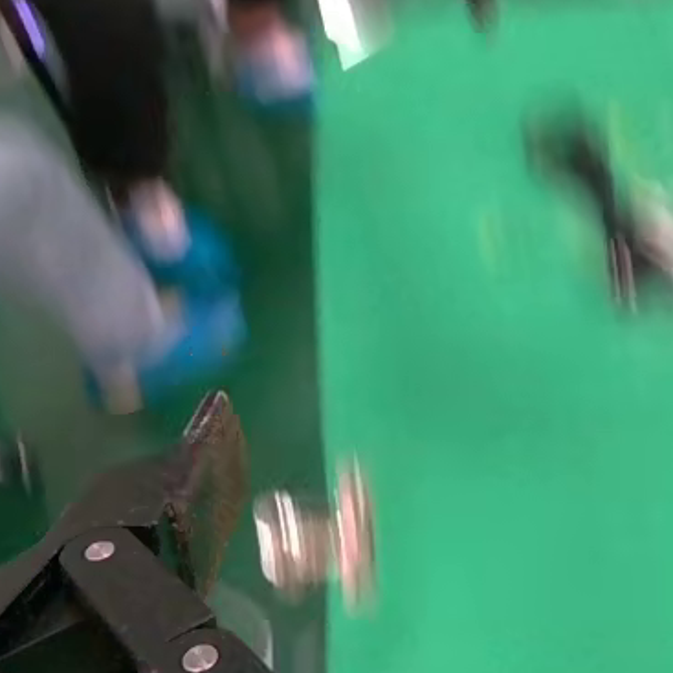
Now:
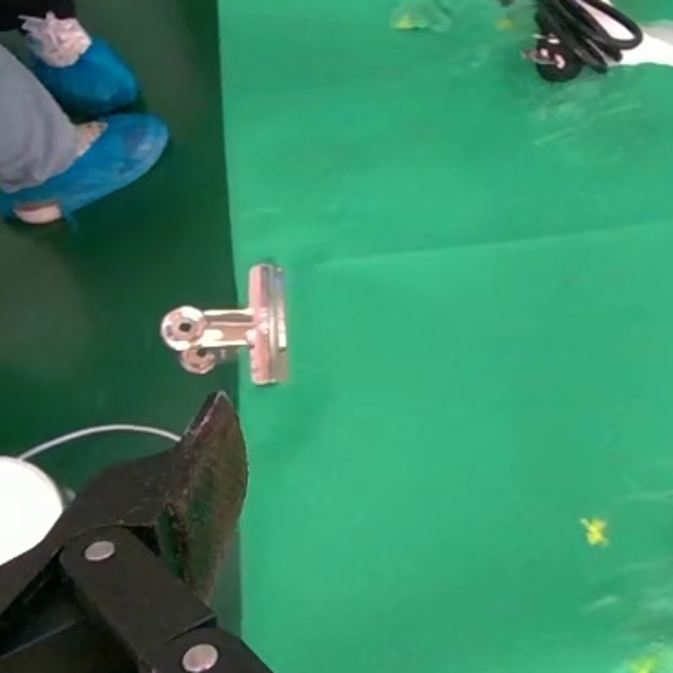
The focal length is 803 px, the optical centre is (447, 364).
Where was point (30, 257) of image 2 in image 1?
[110, 437]
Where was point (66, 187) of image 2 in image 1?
[153, 373]
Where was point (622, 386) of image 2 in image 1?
out of view
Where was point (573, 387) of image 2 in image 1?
[657, 597]
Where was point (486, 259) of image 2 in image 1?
[566, 465]
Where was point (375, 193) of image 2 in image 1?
[457, 401]
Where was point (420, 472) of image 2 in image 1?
out of view
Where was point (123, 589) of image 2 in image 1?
on the gripper
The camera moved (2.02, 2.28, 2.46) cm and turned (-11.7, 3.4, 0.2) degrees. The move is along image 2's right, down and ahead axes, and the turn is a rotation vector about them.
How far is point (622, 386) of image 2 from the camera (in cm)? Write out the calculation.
In image 1: out of view, so can't triangulate
Depth: about 43.8 cm
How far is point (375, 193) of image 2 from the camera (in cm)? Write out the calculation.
In image 1: (457, 401)
Lens distortion: small
With the camera's turn undone = (457, 401) rotated by (11.7, -3.4, -0.2) degrees = (409, 236)
Shift in y = 236 - 193 = 43 px
Pixels from centre = 236 - 364 = -128 px
Depth = (focal length * move down - pixels from centre * move ahead) / shift = (803 * 2.28 - (-128) * 2.46) / 43 = (1830.84 - (-314.88)) / 43 = 2145.72 / 43 = 49.9 cm
